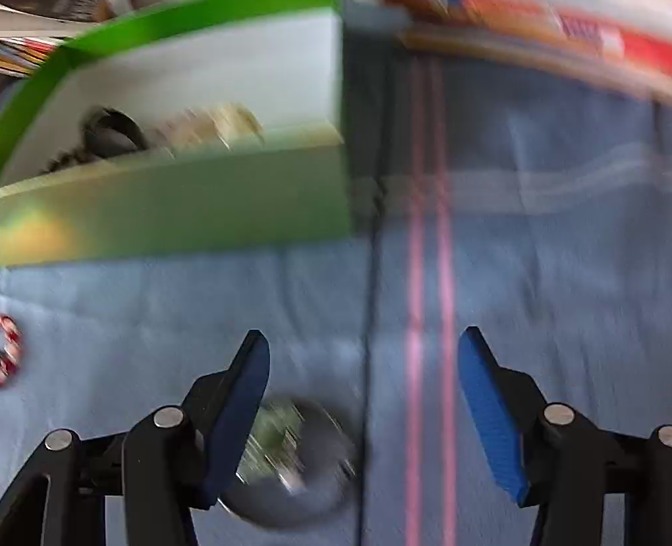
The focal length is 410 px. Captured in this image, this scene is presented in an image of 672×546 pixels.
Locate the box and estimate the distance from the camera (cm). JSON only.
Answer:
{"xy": [161, 215], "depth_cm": 18.3}

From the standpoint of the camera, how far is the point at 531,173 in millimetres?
208

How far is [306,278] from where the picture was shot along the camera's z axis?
0.20 metres

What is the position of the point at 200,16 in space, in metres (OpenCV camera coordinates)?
(-0.115, -0.205, 0.269)

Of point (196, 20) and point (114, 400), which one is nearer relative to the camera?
point (114, 400)

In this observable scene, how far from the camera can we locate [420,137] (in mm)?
235

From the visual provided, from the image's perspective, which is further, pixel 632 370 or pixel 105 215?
pixel 105 215

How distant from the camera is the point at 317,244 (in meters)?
0.21

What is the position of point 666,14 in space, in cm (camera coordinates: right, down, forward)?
(22.2, -17.0, 16.1)

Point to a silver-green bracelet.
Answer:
(286,449)

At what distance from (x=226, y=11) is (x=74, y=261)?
0.728 feet

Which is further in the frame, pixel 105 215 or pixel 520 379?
pixel 105 215

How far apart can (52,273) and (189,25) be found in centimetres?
22.2

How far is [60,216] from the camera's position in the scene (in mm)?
179

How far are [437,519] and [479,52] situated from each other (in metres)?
0.30

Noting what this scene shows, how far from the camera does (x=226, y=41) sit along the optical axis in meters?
0.29

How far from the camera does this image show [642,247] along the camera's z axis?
0.17 m

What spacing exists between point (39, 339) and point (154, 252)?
9.9cm

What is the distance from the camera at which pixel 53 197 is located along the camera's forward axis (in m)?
0.17
